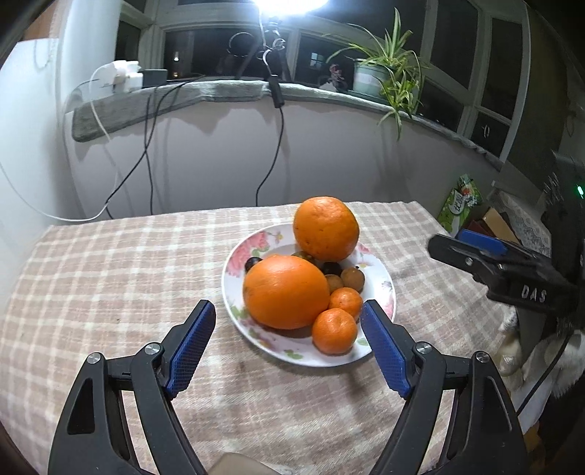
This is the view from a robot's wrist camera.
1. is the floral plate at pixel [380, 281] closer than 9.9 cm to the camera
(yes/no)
No
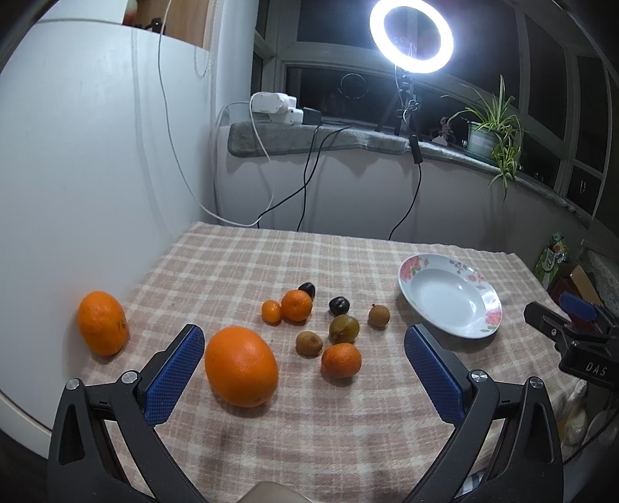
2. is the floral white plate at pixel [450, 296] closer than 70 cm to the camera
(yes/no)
Yes
